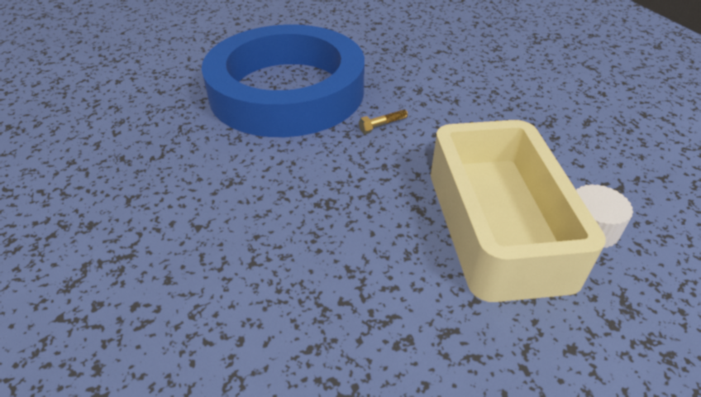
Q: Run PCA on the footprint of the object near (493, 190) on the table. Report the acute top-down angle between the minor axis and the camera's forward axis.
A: around 84 deg
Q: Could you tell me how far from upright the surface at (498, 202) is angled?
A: around 90 deg
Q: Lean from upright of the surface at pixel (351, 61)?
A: around 90 deg
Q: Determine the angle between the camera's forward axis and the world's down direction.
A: around 46 deg
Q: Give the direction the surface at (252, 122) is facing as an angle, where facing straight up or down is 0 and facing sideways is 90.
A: around 90 deg
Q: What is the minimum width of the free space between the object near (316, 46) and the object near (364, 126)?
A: around 12 millimeters
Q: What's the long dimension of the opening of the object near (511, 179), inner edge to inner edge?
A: around 80 millimeters
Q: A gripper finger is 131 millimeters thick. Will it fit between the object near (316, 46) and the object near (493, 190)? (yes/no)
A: no
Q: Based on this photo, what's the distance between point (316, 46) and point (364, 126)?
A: around 91 millimeters
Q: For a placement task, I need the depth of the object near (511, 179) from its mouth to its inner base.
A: around 23 millimeters
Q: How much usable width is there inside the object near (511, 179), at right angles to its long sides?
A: around 40 millimeters
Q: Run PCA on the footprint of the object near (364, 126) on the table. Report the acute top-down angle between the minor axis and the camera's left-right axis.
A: around 63 deg
